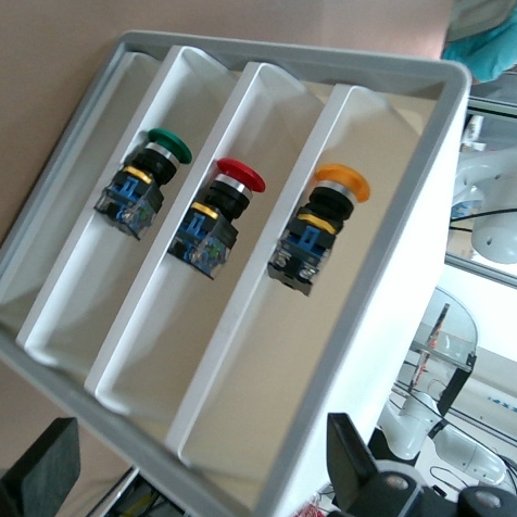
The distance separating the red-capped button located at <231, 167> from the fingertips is 6.7 in.
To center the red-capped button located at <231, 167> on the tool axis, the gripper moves 0.4 in right and 4.6 in up.
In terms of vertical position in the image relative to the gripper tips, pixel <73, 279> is further up.
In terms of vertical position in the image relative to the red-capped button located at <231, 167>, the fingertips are further down.
